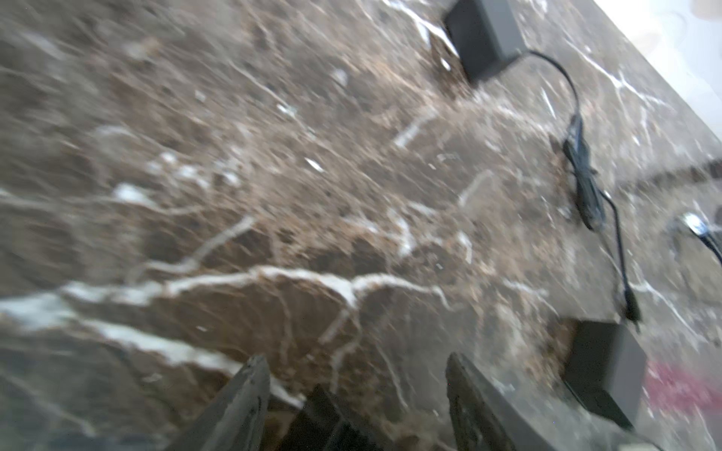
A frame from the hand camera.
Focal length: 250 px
[request] between the black power adapter located at (484,35) and pixel (82,429) which is further from camera
[reply] the black power adapter located at (484,35)
[request] Give me the depth of pixel (192,436).
[reply] 2.4 inches
[request] How far off is pixel (403,315) from whoever took this picture?
[reply] 5.1 inches
